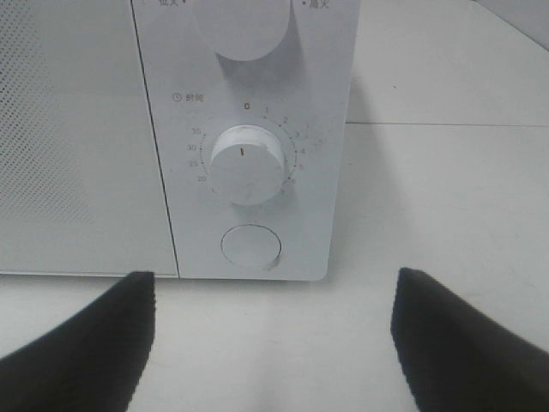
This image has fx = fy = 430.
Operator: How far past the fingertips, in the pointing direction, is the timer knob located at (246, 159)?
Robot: Around 8.9cm forward.
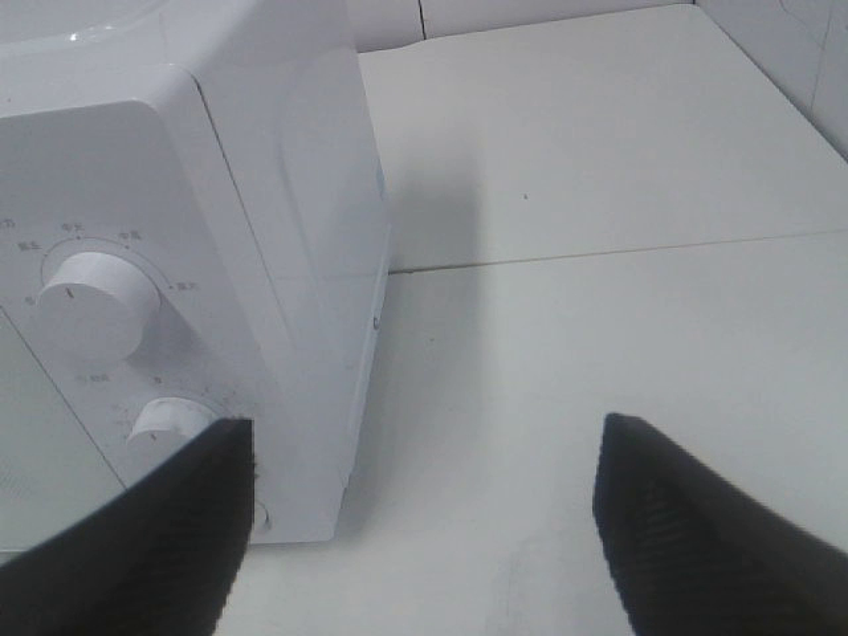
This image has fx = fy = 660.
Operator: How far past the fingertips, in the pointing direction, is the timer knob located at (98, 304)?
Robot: Around 11.1cm forward.
